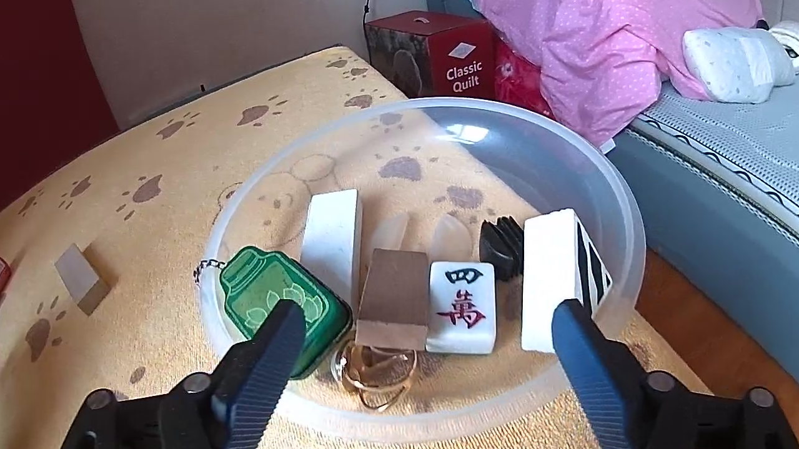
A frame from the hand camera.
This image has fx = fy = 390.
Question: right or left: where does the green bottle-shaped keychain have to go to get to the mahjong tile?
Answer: right

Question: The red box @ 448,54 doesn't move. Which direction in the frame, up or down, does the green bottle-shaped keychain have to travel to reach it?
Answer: up

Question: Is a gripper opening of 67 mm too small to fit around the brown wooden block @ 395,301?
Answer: no

